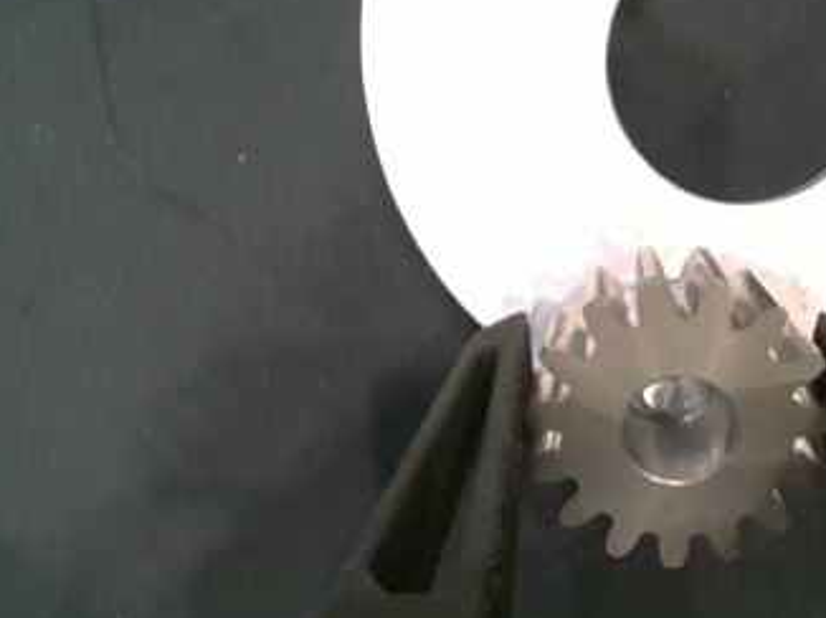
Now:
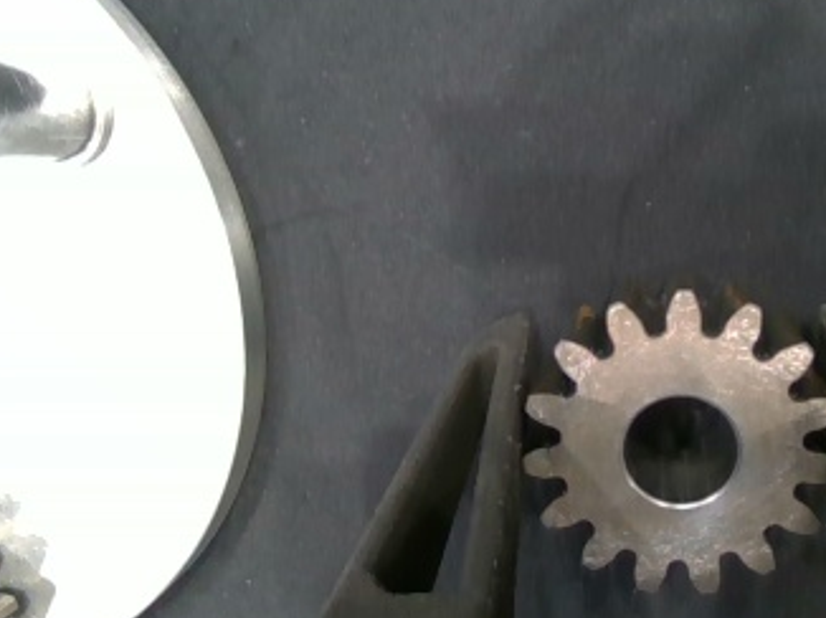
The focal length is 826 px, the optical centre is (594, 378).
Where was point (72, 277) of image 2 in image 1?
out of view
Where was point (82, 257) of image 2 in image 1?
out of view
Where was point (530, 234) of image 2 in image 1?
out of view
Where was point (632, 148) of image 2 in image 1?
out of view
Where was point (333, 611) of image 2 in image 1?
on the gripper
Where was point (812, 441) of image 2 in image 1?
on the gripper
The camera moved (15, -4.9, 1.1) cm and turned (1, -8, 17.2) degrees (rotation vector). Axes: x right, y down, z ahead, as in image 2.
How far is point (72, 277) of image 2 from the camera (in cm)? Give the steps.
Match in image 1: out of view, so can't triangulate
Depth: about 12.5 cm
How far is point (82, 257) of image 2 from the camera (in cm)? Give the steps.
Match in image 1: out of view, so can't triangulate
Depth: about 12.4 cm
